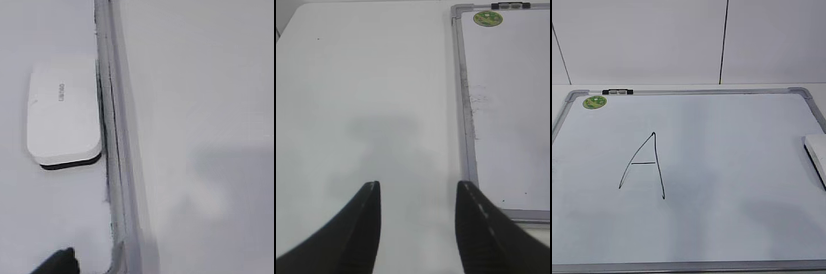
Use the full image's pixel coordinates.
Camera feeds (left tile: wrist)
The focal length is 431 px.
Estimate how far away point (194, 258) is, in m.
0.322
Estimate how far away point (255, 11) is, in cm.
50.4
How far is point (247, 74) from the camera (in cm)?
44.1
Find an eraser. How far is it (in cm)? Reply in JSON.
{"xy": [64, 109], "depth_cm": 38.5}
